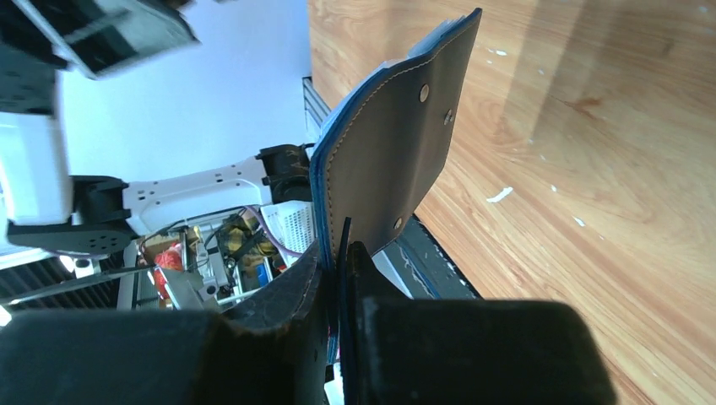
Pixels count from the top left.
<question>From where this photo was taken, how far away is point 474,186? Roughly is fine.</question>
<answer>32 centimeters</answer>
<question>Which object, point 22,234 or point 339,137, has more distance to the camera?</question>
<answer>point 22,234</answer>
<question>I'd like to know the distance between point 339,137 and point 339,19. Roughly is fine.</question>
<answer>49 centimeters</answer>
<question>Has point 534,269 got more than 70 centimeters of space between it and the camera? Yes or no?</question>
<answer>no</answer>
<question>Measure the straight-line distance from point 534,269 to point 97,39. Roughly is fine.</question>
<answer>32 centimeters</answer>
